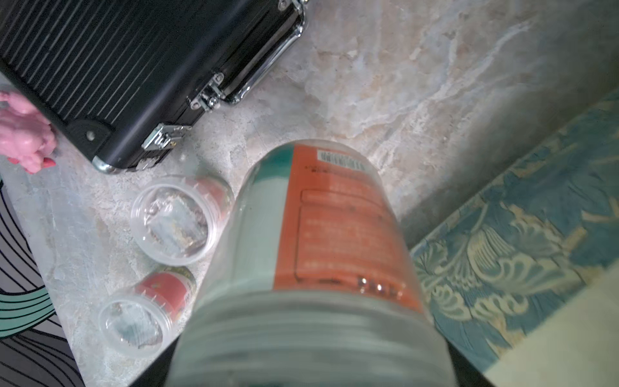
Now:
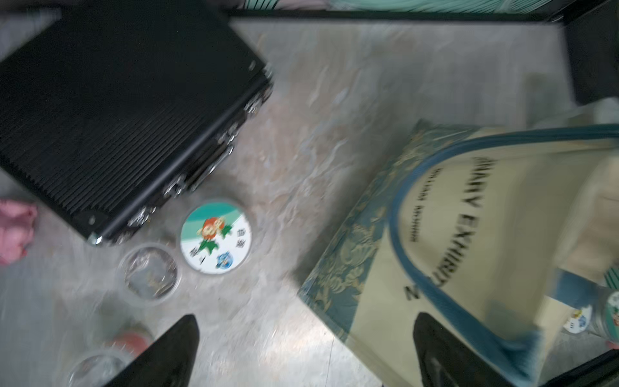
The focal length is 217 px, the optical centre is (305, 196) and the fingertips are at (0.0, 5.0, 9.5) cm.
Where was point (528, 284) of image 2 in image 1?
out of view
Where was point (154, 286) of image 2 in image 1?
[181, 240]
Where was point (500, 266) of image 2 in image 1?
out of view
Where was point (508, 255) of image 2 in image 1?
out of view
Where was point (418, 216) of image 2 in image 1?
out of view
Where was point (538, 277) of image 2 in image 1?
out of view
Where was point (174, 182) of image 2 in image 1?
[205, 83]
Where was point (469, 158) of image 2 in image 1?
out of view
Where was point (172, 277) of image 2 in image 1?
[203, 233]
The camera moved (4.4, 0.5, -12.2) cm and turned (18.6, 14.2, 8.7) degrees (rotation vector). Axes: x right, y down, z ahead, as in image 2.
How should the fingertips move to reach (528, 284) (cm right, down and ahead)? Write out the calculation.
Match in image 1: out of view, so can't triangulate
Depth by eye: about 14.0 cm
Right of the camera: about 14.5 cm
Down from the camera: about 5.3 cm
Offset = (right, down, depth) - fingertips = (14.5, 5.3, 14.0) - (0.0, 5.0, 9.5) = (14.5, 0.3, 4.5) cm
Between the fingers? no
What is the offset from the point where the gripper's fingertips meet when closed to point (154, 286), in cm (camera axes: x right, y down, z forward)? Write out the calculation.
Match in image 1: (181, 240)
Lens distortion: small
Without the rotation = (181, 240) rotated by (-18.6, -14.2, -8.7) degrees = (82, 375)
Shift in y = 375 - 286 = 89 px
Pixels from centre = 375 - 196 = 179 px
Depth = (focal length * move down - pixels from centre * move ahead) / shift = (217 * 0.5 - 179 * (-12.2)) / 89 = (108.5 - (-2183.8)) / 89 = 2292.3 / 89 = 25.8 cm
Right of the camera: about -18.0 cm
Down from the camera: about 9.9 cm
Offset = (right, down, depth) - fingertips = (-18.0, 9.9, 25.8) - (0.0, 5.0, 9.5) = (-18.0, 4.9, 16.3) cm
Between the fingers? no
